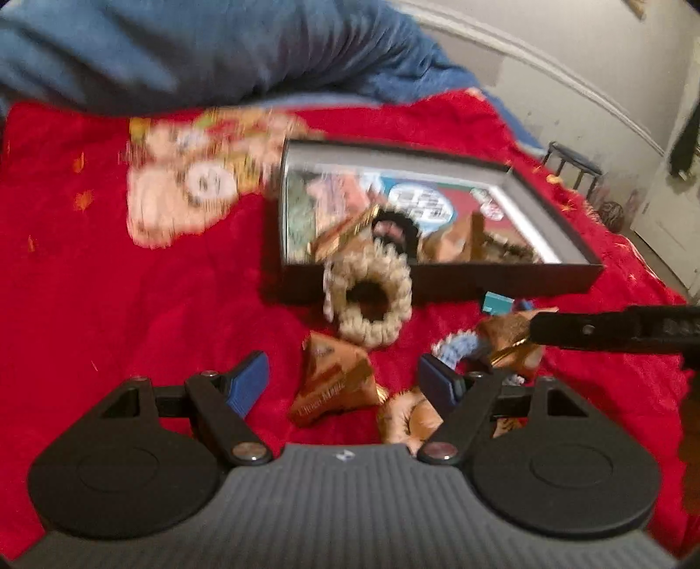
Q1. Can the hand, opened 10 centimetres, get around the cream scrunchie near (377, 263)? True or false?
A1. True

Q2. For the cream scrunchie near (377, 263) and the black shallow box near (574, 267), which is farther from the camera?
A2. black shallow box

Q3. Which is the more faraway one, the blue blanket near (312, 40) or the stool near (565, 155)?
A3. stool

